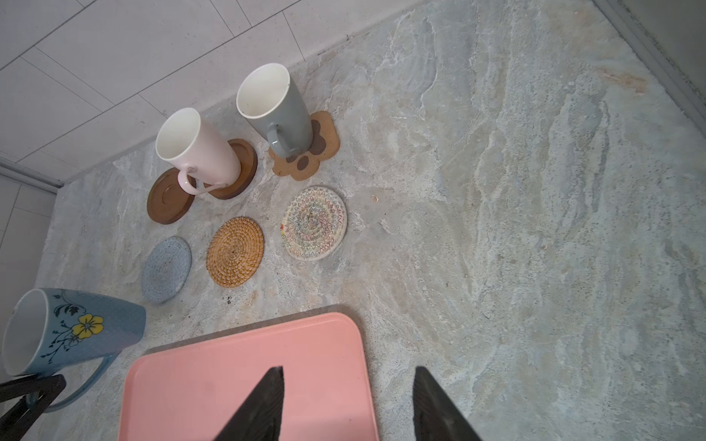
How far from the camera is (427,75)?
409 millimetres

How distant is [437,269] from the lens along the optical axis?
0.307 m

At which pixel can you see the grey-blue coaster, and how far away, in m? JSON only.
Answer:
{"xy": [166, 270], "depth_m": 0.420}

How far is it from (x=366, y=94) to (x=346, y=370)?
386 mm

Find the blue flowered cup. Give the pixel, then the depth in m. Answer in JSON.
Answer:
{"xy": [72, 331], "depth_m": 0.248}

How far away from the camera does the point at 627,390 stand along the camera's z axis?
0.229 m

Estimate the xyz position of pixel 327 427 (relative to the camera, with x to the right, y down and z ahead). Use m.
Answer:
(-0.030, 0.224, 0.278)

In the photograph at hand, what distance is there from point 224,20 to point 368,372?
564 mm

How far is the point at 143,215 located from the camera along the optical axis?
19.37 inches

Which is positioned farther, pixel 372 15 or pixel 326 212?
pixel 372 15

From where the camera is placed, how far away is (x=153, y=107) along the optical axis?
0.546 m

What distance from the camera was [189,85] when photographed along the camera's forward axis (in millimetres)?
524

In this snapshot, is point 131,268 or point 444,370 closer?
point 444,370

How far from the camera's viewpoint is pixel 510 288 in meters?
0.281

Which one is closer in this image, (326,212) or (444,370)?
(444,370)

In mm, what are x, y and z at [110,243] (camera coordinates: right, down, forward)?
(-497, 44, 494)

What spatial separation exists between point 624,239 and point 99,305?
1.914ft

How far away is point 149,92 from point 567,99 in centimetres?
71.4

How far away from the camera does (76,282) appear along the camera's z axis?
0.486 meters
